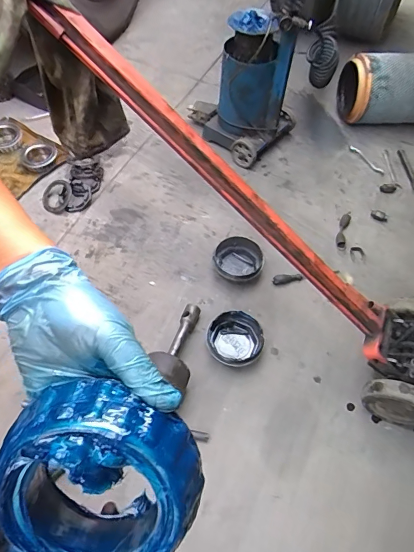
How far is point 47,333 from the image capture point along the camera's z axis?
0.858ft

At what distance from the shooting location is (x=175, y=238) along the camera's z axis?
1.367 metres

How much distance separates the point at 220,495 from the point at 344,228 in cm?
94.0

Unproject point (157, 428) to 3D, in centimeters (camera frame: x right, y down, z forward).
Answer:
(-3.1, 9.7, 24.7)

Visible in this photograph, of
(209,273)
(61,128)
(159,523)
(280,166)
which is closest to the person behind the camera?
(159,523)

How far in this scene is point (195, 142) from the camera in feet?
2.487

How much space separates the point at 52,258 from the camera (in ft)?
0.931

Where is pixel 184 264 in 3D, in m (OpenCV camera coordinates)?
(-0.077, -0.038, 1.311)

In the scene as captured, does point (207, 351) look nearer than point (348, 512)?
No

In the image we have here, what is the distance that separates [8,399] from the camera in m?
1.063

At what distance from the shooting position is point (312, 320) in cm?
119.2

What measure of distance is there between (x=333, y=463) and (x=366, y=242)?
784mm

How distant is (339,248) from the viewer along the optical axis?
53.26 inches

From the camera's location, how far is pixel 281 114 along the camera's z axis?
1643 millimetres

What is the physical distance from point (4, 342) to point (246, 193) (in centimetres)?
84.1

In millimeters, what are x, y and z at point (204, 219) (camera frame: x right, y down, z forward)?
(-8, -208, 1423)

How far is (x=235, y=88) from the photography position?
1.420 m

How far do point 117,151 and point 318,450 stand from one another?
1.311 meters

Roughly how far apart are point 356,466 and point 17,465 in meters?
0.971

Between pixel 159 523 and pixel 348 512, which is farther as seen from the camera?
pixel 348 512

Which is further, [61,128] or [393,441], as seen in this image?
[393,441]

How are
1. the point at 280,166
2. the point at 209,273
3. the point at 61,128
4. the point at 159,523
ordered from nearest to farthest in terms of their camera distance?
the point at 159,523
the point at 61,128
the point at 209,273
the point at 280,166

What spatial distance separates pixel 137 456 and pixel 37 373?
93mm
